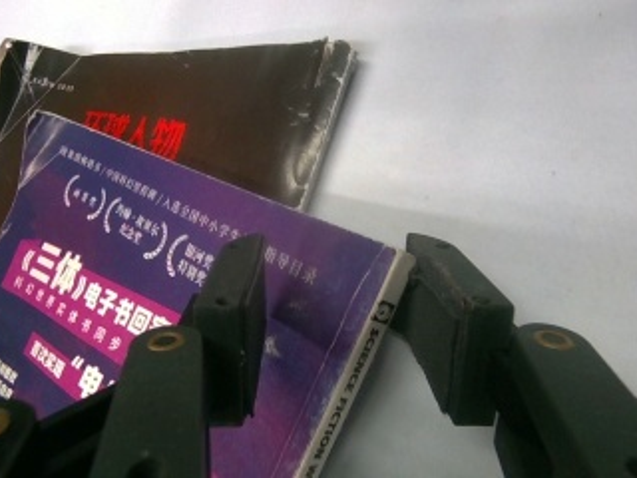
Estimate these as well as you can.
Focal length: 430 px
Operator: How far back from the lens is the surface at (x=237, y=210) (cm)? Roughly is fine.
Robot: 13
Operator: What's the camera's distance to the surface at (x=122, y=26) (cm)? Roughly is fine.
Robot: 22
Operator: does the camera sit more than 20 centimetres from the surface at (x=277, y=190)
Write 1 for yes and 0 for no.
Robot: 0
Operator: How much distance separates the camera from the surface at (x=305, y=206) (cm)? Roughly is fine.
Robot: 13
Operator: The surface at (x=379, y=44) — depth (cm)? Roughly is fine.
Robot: 14
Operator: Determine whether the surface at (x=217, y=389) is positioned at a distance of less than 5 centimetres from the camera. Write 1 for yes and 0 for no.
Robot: 0
